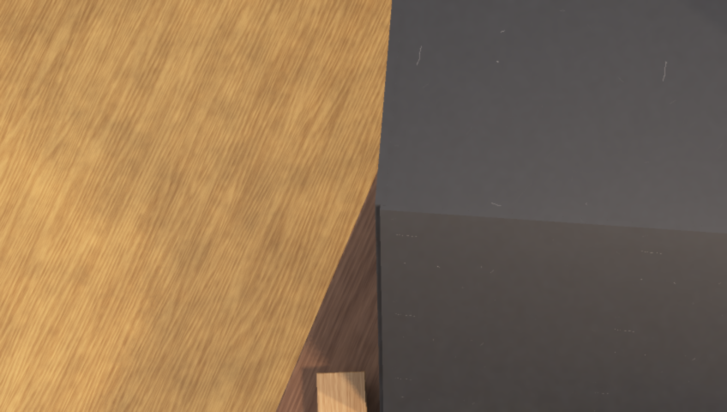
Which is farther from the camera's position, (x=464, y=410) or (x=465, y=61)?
(x=464, y=410)

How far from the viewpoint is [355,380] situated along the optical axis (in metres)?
1.854

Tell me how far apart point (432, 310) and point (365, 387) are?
36.5cm

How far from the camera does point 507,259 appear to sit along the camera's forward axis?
1.384 meters

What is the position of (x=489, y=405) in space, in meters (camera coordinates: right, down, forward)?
(0.117, 0.186, 1.743)

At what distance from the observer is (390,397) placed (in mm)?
1745

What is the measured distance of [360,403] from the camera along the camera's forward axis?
1.845m

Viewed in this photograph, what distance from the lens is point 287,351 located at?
8.574ft

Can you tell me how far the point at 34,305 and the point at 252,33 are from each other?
1.718 feet

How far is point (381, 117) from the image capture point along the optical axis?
2.748 meters

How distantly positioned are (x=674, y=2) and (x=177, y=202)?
4.684ft

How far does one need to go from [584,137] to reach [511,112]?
0.055 meters

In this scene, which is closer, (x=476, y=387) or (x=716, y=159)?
(x=716, y=159)

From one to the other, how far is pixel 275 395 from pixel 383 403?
840 mm

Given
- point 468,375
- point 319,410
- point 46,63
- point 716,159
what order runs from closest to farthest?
point 716,159
point 468,375
point 319,410
point 46,63

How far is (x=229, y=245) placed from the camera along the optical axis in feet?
8.776

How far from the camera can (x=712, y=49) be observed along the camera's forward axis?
1357mm

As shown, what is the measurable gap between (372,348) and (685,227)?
0.663 metres

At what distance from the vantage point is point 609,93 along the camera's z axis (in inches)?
52.93

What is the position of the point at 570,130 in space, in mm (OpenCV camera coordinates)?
(148, -54, 1334)

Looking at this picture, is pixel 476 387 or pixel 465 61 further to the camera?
pixel 476 387

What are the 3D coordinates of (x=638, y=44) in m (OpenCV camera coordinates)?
(0.200, -0.118, 1.359)

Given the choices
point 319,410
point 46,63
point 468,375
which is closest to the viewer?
point 468,375
